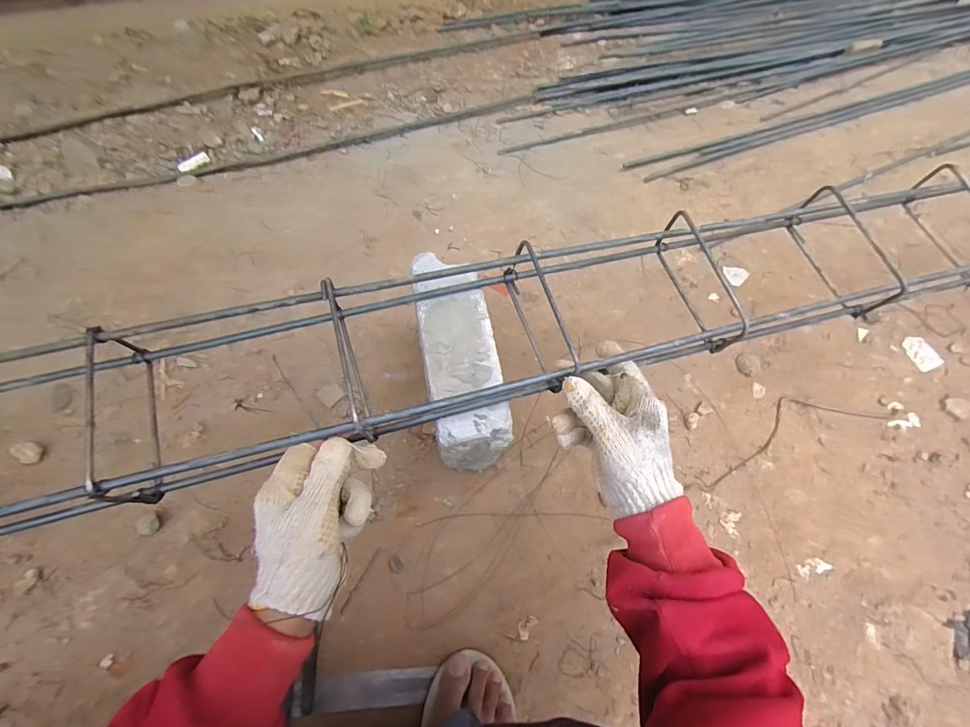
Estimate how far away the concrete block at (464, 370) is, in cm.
52.7
